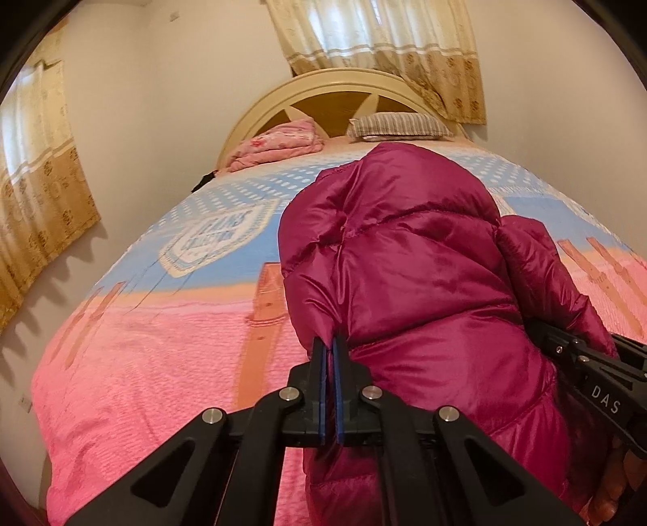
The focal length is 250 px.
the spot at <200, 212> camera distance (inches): 30.4
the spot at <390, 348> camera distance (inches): 4.3
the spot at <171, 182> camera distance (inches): 70.2
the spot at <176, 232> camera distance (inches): 26.1
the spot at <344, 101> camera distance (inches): 55.1
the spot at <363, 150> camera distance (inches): 43.4
